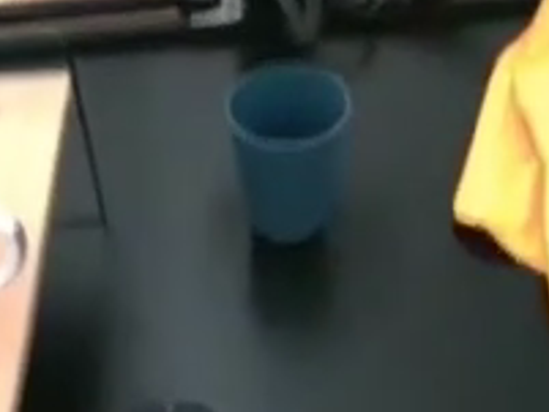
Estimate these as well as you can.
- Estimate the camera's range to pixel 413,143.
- Pixel 413,143 sits about 806 mm away.
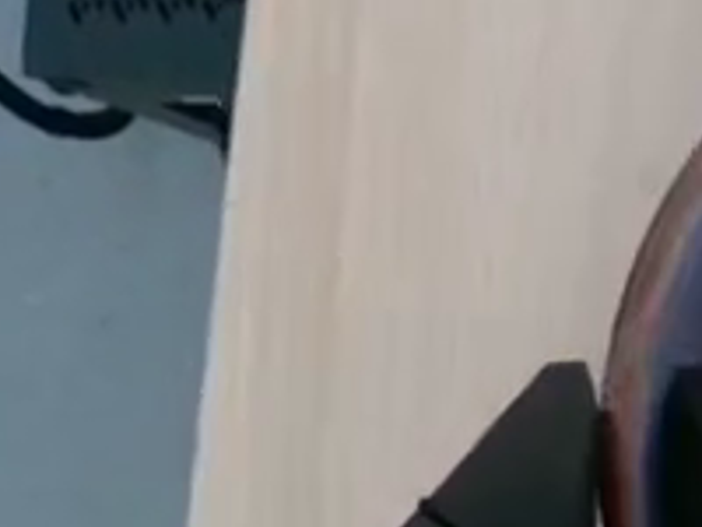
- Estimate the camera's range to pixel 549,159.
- Pixel 549,159 sits about 205 mm away.
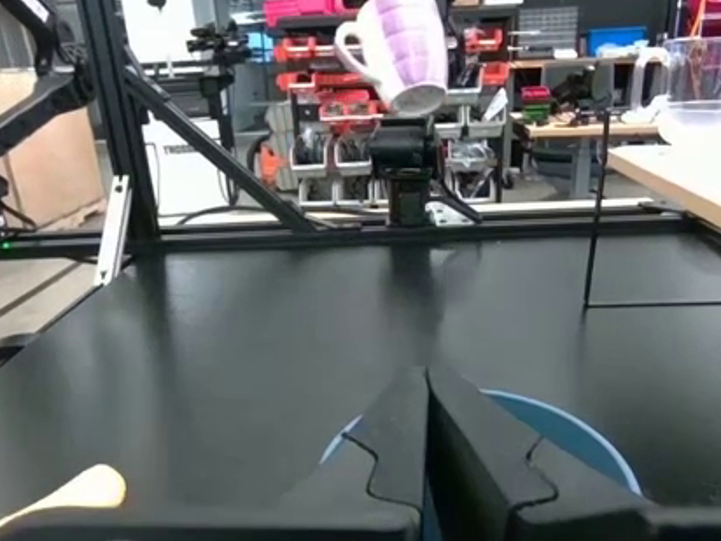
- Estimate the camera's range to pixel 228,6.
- Pixel 228,6 sits about 3445 mm away.
